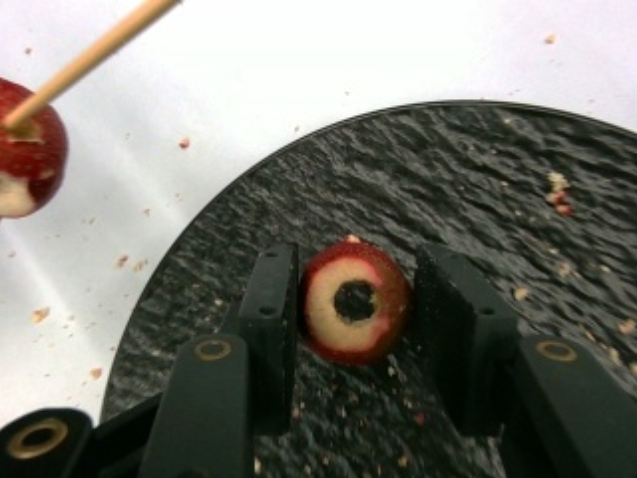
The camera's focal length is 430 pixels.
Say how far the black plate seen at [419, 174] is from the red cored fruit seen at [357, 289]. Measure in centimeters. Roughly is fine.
~6 centimeters
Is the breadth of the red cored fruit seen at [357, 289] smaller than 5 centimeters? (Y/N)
Y.
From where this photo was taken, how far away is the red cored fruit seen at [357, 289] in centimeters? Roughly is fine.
It's about 10 centimeters away.
